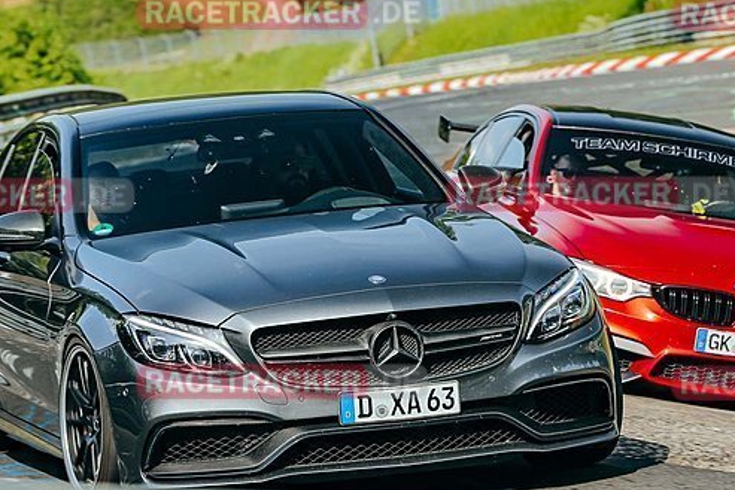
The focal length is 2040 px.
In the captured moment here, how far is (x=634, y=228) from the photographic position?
1097cm

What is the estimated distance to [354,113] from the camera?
349 inches

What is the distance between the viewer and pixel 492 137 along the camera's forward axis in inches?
531

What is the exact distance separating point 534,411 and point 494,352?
0.88 feet

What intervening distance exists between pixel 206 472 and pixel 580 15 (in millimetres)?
63790

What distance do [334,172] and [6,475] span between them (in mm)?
1831

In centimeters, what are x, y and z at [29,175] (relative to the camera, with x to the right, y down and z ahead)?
(-150, -31, 895)

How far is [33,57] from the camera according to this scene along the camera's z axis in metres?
62.0

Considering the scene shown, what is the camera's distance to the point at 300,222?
7816 millimetres

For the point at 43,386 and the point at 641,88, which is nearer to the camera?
the point at 43,386

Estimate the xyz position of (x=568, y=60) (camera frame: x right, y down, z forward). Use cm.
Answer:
(564, -519, 5740)

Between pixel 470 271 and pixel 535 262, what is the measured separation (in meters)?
0.35

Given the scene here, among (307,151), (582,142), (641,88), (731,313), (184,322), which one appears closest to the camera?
(184,322)

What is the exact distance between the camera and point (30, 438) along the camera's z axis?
26.2ft

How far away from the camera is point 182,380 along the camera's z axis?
22.1 ft

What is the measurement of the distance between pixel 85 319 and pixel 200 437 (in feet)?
2.30

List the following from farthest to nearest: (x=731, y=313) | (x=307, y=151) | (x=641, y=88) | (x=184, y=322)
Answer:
(x=641, y=88)
(x=731, y=313)
(x=307, y=151)
(x=184, y=322)

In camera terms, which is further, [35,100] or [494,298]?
[35,100]

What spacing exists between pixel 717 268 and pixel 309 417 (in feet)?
14.1

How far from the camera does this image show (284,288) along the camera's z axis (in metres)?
6.90

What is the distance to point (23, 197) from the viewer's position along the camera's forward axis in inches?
353

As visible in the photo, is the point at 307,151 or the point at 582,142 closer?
the point at 307,151

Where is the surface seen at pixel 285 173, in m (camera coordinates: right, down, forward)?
(-0.34, -0.29, 8.36)
